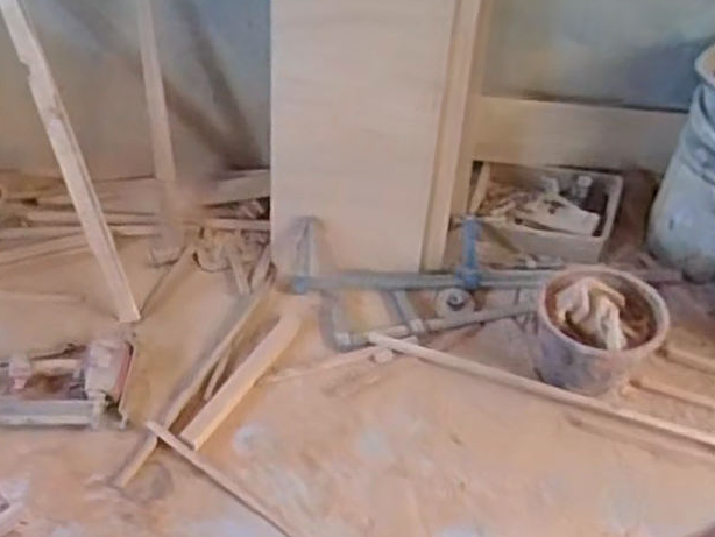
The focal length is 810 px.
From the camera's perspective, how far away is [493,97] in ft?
5.660

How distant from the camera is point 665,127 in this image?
1809mm

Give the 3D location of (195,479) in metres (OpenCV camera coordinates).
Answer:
(-0.311, 0.401, 1.483)

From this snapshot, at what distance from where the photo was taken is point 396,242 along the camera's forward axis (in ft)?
6.087

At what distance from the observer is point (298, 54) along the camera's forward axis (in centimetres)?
159.8

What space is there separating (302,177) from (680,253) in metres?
0.791

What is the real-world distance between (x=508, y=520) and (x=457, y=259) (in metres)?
0.600

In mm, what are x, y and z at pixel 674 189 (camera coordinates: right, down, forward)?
(612, -144, 1746)

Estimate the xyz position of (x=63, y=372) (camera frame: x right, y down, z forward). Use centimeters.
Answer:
(-61.7, 21.4, 161.7)

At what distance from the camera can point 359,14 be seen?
1.546 metres

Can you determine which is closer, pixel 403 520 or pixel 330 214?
pixel 403 520

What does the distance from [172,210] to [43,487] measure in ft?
2.428

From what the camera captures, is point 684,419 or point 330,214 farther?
point 330,214

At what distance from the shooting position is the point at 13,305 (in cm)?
179.1

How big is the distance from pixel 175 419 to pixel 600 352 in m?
0.801

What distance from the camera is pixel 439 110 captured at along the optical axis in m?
1.724

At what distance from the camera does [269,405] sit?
5.268 feet

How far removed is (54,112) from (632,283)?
1.202m

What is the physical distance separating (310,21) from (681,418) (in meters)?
1.015

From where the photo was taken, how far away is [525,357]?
1697 mm
